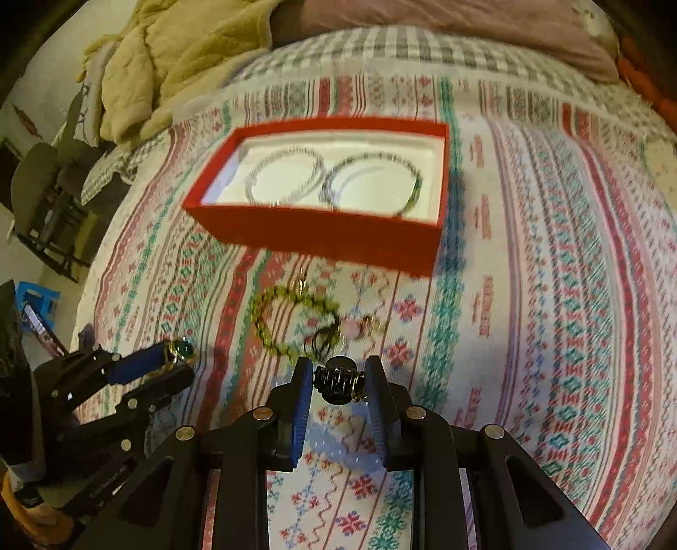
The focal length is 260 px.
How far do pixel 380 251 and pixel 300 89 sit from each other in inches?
11.10

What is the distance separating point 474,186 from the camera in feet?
0.567

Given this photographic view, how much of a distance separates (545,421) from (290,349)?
0.553 ft

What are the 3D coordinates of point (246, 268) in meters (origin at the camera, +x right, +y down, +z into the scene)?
(-0.072, -0.022, 0.192)

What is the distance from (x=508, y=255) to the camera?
0.148 metres

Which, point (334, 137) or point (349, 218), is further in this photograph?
point (334, 137)

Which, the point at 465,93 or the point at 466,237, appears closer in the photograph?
the point at 466,237

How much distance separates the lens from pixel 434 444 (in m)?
0.064

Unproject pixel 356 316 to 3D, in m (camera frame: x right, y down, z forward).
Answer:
(0.010, 0.012, 0.161)

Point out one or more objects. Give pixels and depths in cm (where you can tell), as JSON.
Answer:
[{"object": "chair", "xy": [38, 190]}, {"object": "small pink charm", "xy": [358, 328], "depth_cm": 15.8}]

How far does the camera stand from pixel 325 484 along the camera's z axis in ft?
0.423

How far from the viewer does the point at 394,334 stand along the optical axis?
152mm

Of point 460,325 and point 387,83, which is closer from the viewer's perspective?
point 460,325

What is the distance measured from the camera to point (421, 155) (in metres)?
0.153

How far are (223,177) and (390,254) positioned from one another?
0.498 feet

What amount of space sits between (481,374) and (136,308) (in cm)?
31.1

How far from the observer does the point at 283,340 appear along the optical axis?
166 mm

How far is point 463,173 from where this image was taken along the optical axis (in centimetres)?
18.0
